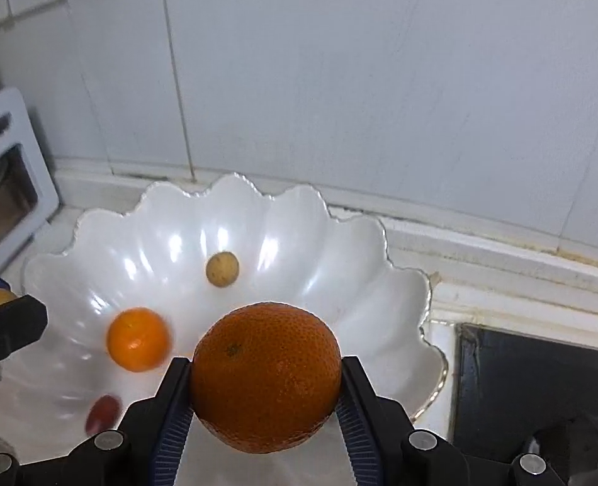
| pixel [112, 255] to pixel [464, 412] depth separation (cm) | 5.4 |
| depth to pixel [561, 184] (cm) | 25.3 |
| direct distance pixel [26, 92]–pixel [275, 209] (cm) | 32.1 |
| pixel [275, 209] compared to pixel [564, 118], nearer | pixel [564, 118] |
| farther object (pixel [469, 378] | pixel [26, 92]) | pixel [26, 92] |
